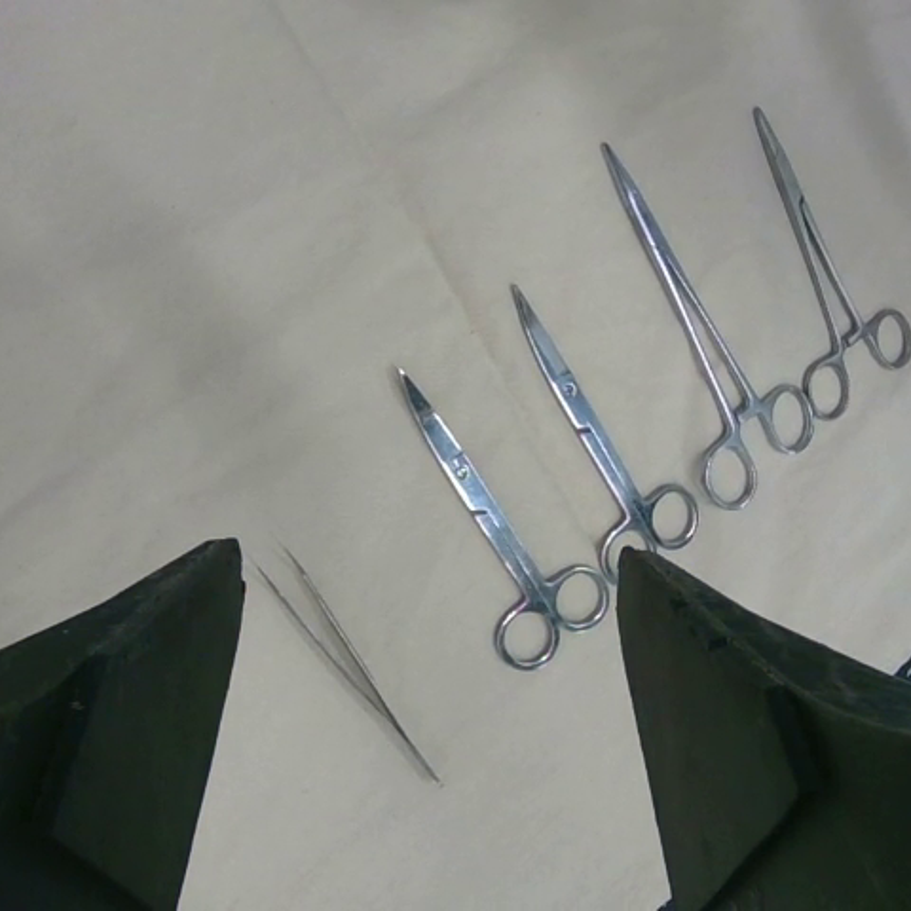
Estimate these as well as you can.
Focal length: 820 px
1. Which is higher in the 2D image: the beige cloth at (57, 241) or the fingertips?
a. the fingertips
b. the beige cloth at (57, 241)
b
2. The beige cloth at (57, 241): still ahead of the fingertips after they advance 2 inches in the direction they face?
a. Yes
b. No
a
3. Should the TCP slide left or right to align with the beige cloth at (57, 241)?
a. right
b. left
b
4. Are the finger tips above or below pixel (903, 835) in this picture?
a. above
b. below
a
